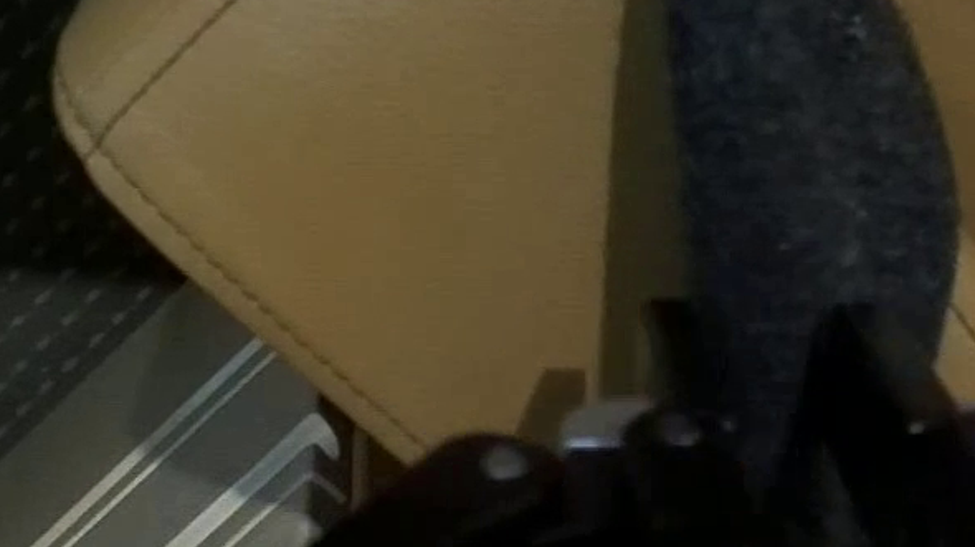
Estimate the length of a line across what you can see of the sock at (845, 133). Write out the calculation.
Real size: about 4.1 cm
Edge pixels: (680, 153), (939, 123)
Size in pixels = sqrt((939 - 680)^2 + (153 - 123)^2) = 261 px
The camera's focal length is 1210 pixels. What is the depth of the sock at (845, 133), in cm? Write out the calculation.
Depth = focal length * real size / size in pixels = 1210 * 4.1 / 261 = 19.0 cm
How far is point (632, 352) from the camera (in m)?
0.238
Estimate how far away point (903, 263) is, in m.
0.181
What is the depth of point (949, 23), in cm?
42.2
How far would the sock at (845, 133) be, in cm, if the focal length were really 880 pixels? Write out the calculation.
Depth = focal length * real size / size in pixels = 880 * 4.1 / 261 = 13.8 cm
